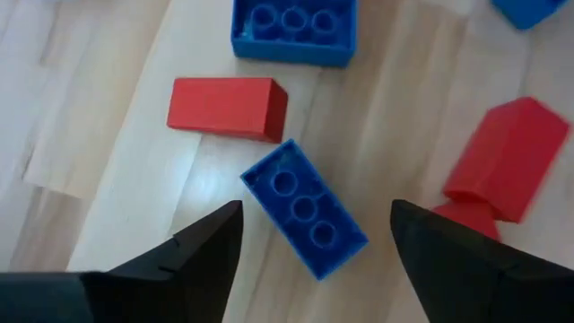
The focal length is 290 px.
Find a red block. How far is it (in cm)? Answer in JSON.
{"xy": [227, 109], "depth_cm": 14.9}
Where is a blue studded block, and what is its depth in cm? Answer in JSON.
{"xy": [303, 208], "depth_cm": 14.5}
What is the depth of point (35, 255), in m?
0.151
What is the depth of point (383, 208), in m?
0.168
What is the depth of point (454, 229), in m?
0.079
